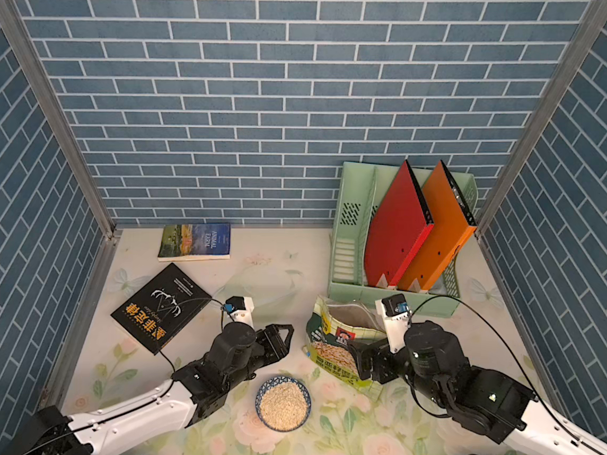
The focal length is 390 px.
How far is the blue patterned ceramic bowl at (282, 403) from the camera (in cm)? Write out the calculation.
Real size: about 11.7 cm
Edge pixels: (255, 403), (310, 403)
Apparent size = 310 - 255 = 55 px
Depth = focal length * real size / apparent size = 390 * 11.7 / 55 = 83.0 cm
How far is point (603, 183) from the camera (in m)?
0.805
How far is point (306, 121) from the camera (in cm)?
99.0
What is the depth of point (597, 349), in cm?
82.1
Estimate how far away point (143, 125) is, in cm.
99.9
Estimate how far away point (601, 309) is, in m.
0.804
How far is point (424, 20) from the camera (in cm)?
81.5
